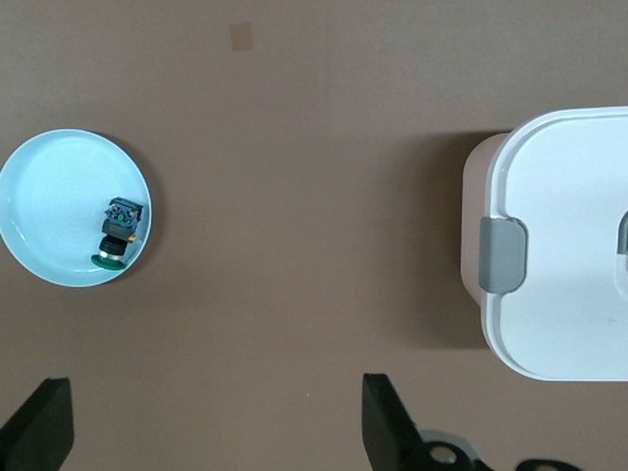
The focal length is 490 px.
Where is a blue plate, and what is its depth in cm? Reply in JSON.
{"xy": [57, 185], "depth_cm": 57.8}
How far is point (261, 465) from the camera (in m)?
0.622
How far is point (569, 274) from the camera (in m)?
0.410
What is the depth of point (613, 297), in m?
0.411
